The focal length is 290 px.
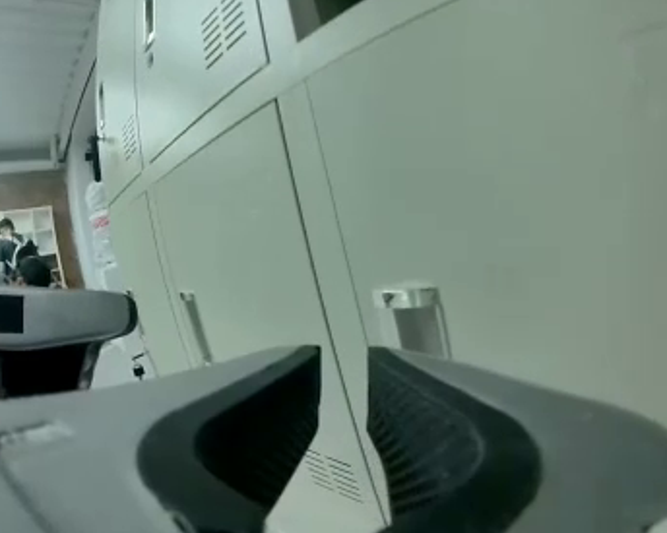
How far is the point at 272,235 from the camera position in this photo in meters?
0.230

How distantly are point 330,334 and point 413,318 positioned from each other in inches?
2.80

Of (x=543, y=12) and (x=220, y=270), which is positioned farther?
(x=220, y=270)

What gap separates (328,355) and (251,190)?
145 millimetres

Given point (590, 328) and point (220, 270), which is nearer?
point (590, 328)

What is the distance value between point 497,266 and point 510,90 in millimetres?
88

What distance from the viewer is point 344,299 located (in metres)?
0.204

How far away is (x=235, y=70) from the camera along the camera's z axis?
0.209m

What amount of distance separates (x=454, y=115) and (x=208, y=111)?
9.06 inches

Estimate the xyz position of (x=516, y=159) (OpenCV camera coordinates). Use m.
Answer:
(0.087, -0.047, 0.117)

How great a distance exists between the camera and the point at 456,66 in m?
0.117

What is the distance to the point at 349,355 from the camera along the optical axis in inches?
8.49

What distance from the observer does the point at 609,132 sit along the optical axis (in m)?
0.089

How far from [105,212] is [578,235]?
1.918 meters

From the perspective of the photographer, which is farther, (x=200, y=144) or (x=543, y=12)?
(x=200, y=144)

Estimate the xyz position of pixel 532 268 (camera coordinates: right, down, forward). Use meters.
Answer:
(0.097, 0.004, 0.128)

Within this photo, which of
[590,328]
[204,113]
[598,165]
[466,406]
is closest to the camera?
[466,406]

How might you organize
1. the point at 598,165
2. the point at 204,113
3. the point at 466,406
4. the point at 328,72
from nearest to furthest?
the point at 466,406 → the point at 598,165 → the point at 328,72 → the point at 204,113

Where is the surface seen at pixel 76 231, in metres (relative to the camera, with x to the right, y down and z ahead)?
(-3.536, -0.312, 3.309)

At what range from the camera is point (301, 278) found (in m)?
0.223

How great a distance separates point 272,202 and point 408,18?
0.520 ft

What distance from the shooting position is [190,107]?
10.25 inches

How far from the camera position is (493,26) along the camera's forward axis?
10.0cm
